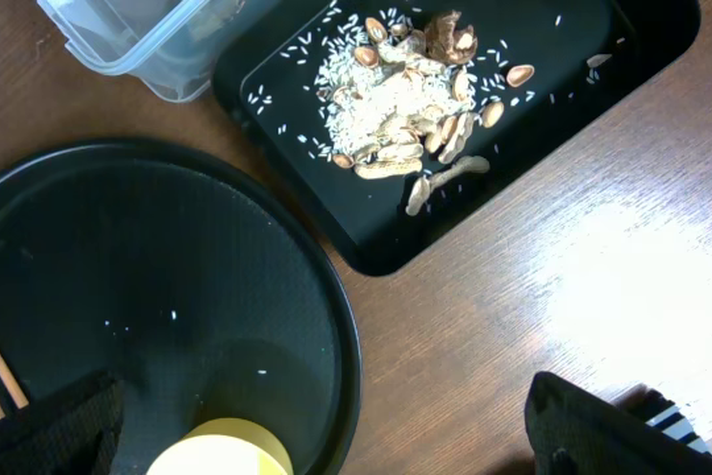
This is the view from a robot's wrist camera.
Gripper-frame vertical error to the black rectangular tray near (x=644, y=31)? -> 79 millimetres up
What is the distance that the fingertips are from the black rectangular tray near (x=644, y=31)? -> roughly 345 millimetres
